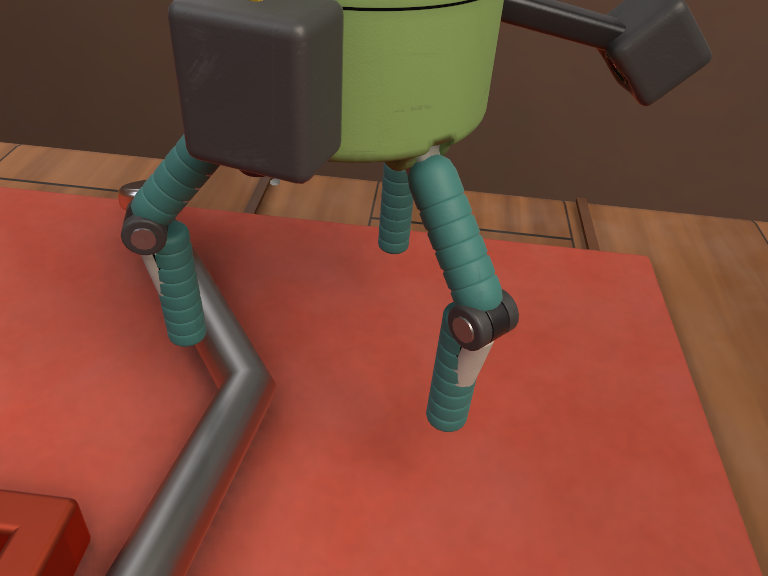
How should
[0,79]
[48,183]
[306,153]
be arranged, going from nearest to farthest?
[306,153] → [48,183] → [0,79]

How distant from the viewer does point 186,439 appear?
25.9 cm

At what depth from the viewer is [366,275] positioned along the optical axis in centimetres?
34.6

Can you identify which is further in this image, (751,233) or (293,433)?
(751,233)

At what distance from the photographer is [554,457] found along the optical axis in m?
0.263

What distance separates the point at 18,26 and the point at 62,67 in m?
0.099

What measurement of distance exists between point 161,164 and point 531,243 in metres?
0.231

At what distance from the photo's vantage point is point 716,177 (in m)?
1.311

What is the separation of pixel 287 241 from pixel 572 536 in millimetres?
209

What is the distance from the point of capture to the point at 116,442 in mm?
256

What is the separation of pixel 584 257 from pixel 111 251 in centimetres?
25.3

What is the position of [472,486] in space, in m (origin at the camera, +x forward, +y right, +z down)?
(0.250, 0.033, 0.074)

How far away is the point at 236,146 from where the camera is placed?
0.149m

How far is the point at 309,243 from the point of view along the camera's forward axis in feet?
1.199

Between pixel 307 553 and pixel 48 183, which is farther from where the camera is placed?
pixel 48 183

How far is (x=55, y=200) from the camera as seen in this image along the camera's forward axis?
0.383m

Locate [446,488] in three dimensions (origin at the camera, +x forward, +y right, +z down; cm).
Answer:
(24.9, 2.3, 7.4)

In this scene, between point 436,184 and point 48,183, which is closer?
point 436,184

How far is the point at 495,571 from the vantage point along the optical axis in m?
0.224

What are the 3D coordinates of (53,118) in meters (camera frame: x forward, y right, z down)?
(1.377, -0.677, -0.347)

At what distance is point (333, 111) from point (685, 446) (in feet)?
0.677

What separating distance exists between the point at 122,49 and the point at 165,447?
3.971 ft

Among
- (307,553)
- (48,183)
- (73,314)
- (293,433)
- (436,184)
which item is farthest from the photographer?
(48,183)
